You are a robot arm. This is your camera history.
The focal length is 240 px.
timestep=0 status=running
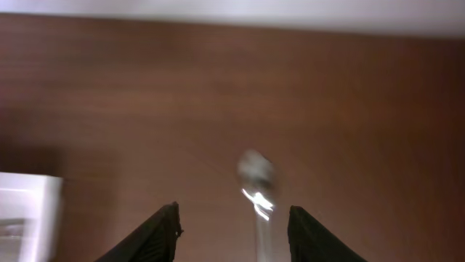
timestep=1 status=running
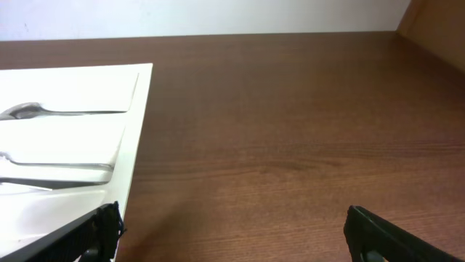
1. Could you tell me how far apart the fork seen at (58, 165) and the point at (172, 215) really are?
About 0.157 metres
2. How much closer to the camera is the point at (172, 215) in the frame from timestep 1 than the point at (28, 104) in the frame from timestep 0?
0.098 metres
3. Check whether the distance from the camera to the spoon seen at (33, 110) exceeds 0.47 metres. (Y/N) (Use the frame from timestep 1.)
N
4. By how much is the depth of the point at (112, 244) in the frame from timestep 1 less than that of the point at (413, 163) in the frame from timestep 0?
0.226 metres
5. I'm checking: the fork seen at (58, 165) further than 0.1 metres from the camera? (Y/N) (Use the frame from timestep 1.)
Y
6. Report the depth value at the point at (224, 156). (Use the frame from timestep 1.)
About 0.300 metres
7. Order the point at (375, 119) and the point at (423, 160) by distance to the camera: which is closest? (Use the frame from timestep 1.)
The point at (423, 160)
